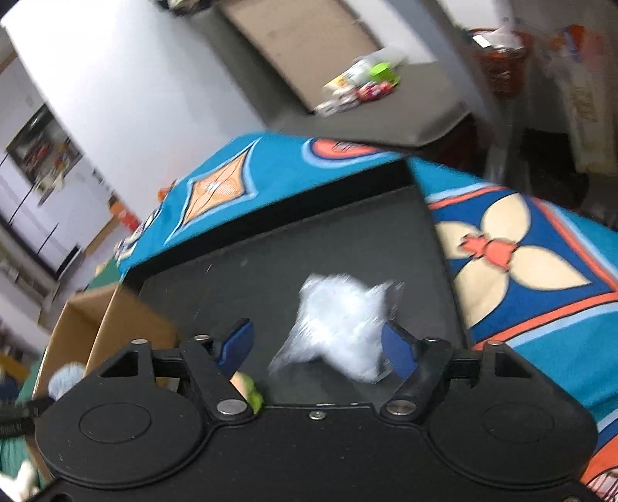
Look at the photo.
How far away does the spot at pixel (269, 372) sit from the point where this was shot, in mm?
195 mm
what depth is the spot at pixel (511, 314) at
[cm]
15.0 cm
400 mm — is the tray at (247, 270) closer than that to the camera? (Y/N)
Y
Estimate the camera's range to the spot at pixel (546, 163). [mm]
406 mm
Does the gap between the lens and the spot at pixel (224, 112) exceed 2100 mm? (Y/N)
N
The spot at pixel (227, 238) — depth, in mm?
306 mm
